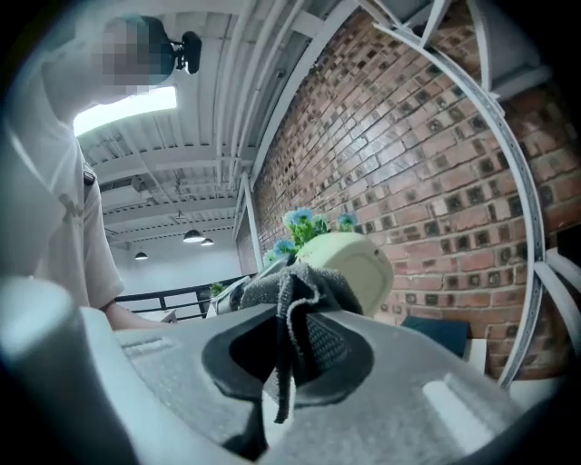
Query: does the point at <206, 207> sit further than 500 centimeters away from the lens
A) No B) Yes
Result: A)
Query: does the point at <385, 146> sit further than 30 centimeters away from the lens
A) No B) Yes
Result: B)
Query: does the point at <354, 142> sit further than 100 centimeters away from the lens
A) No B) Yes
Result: A)
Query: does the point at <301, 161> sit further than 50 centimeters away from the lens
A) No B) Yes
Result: B)
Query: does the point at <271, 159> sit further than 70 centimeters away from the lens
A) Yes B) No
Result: A)
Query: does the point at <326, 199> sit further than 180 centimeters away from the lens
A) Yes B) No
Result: B)
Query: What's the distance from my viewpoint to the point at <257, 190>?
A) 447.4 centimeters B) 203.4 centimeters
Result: B)
